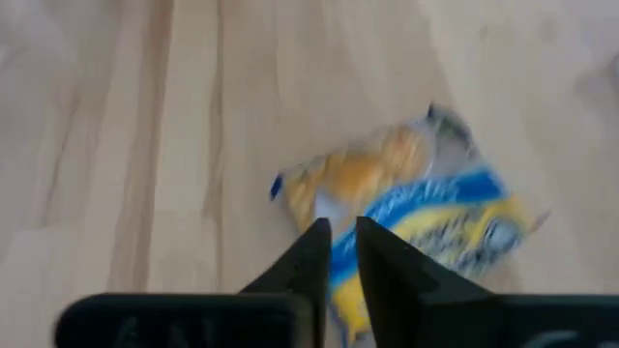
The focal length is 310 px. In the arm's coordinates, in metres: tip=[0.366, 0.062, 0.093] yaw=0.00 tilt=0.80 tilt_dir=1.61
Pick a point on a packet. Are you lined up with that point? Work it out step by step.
Packet: pixel (409, 178)
Going straight down, the gripper lands at: (335, 263)
Gap right in the picture ~ 0.047 m
Gap up in the picture ~ 0.050 m
Picture right, in the arm's axes = (cos(yaw), sin(yaw)) = (cos(0.00), sin(0.00)) = (1.000, 0.000)
Picture up, in the arm's axes = (-sin(yaw), cos(yaw)) = (0.000, 1.000)
Move = gap right * picture right + gap up * picture up = 0.047 * (1.000, 0.000) + 0.050 * (0.000, 1.000) = (0.047, 0.050) m
Goal = tip + move = (0.366, 0.062) + (0.047, 0.050) = (0.413, 0.112) m
Distance to move = sqrt(0.047**2 + 0.050**2) = 0.069 m
Lined up (within 0.02 m)? 0.069 >= 0.02, so no
